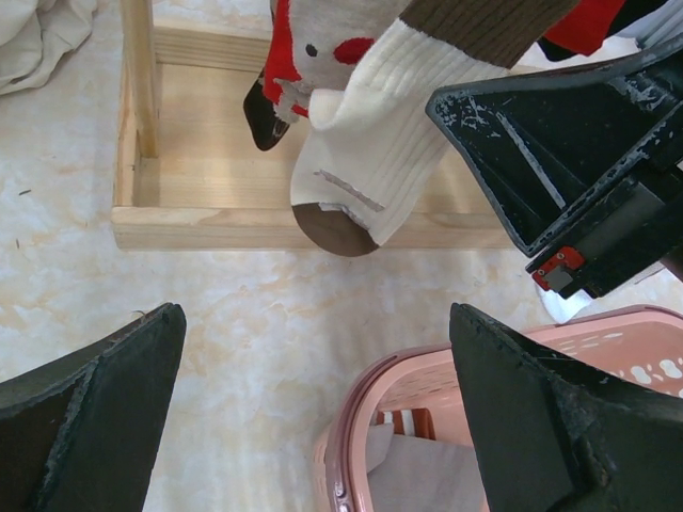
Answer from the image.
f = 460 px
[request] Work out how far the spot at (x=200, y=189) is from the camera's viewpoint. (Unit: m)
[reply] roughly 0.444m
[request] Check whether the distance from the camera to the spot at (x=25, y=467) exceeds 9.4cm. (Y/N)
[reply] N
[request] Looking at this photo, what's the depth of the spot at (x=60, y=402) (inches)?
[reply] roughly 3.0in
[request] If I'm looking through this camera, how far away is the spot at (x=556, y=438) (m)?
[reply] roughly 0.085m
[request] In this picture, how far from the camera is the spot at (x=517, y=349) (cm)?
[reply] roughly 10.5cm
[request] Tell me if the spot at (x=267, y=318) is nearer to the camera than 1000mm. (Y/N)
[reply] Y
